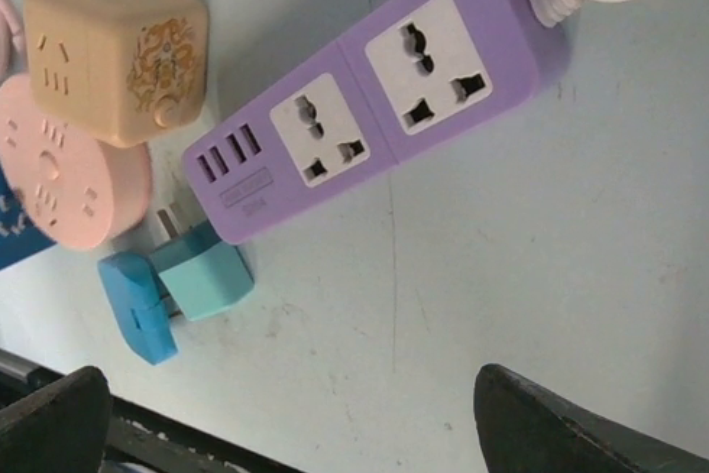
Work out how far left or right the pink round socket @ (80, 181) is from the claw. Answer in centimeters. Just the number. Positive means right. -11
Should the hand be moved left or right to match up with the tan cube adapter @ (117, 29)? left
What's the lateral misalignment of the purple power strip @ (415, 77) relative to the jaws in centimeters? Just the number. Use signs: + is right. 4
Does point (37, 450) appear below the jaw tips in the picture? yes
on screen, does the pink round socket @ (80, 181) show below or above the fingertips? above
